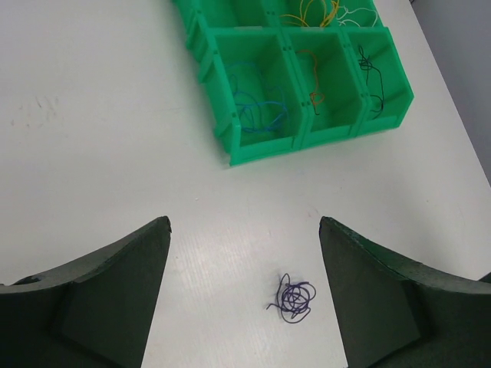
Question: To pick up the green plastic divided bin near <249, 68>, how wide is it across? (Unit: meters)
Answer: roughly 0.129 m

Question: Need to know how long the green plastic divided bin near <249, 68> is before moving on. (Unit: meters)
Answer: roughly 0.181 m

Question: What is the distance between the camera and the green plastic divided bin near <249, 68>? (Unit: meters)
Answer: roughly 0.499 m

